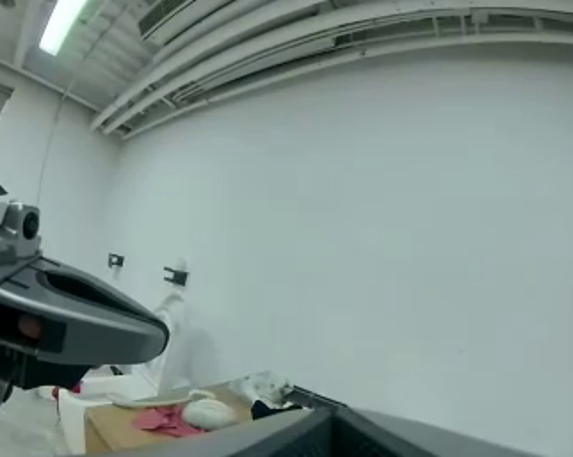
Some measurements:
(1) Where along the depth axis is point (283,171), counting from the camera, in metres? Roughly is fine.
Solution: 1.6
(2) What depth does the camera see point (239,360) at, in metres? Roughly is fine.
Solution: 1.3
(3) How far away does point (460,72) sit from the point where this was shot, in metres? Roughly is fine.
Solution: 1.1
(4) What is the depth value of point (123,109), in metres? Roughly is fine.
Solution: 2.8
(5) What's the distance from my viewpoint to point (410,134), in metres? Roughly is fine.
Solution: 1.2
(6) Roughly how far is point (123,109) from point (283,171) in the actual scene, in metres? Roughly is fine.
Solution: 2.4
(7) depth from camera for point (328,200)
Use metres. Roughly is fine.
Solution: 1.3
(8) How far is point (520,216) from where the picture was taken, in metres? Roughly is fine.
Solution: 0.8
